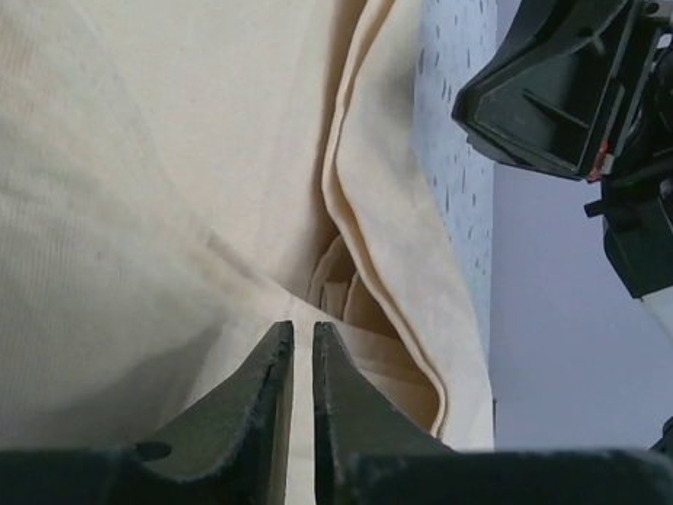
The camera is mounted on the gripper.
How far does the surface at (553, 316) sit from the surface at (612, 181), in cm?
About 50.2 cm, straight-line.

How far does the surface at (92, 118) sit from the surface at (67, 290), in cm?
About 3.7 cm, straight-line.

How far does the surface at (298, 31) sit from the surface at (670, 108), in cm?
About 24.7 cm, straight-line.

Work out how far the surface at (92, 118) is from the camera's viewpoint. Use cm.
Estimated at 12.0 cm.

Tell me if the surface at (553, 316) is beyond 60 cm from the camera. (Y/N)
Y

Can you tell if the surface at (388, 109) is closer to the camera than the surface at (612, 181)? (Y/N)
Y

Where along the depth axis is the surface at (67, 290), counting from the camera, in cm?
The depth is 11.5 cm.

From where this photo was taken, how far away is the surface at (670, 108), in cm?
The depth is 33.0 cm.

